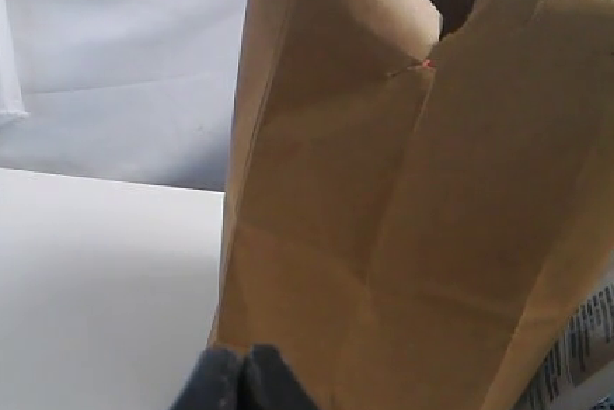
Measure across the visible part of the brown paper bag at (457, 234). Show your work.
Actual size ≈ 17.0 cm
Edges: (227, 191), (604, 262)
Size in pixels = √((604 - 227)² + (262 - 191)²) = 384 px
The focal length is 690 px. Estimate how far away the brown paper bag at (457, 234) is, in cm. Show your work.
Distance from the camera = focal length · actual size / size in pixels = 690 · 17.0 / 384 = 30.5 cm
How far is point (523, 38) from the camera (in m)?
0.267
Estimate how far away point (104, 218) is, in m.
0.635
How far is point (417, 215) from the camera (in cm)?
30.3
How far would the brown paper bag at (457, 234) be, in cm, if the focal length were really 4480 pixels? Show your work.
Distance from the camera = focal length · actual size / size in pixels = 4480 · 17.0 / 384 = 198.3 cm
